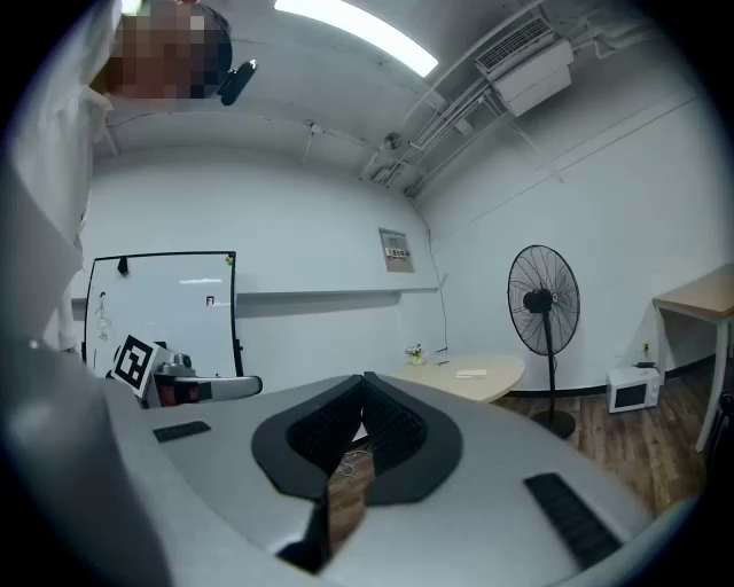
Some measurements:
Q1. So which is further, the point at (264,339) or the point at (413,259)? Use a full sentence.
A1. Of the point at (264,339) and the point at (413,259), the more distant from the viewpoint is the point at (413,259).

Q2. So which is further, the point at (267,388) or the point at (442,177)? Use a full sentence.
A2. Of the point at (267,388) and the point at (442,177), the more distant from the viewpoint is the point at (442,177).

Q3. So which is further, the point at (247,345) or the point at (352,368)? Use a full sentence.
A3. Of the point at (247,345) and the point at (352,368), the more distant from the viewpoint is the point at (352,368).

